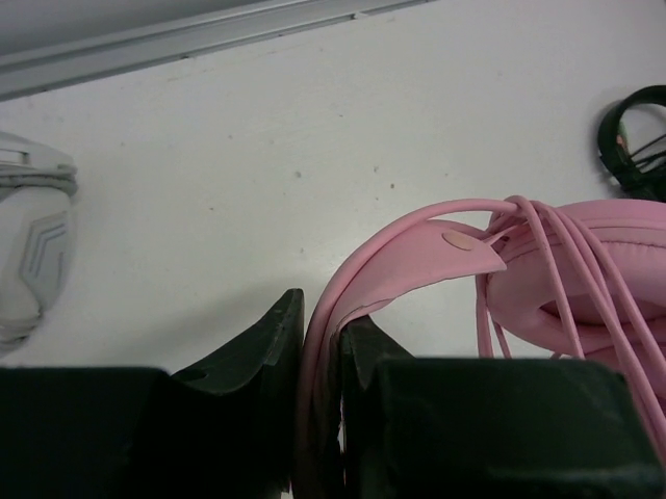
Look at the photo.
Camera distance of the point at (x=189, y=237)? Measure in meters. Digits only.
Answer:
0.408
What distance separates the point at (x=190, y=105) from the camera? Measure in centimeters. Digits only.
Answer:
42.7
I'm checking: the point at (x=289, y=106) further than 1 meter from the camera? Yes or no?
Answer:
no
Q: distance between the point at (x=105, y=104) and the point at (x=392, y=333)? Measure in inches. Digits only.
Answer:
15.0
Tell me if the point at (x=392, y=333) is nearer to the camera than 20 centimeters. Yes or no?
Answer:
no
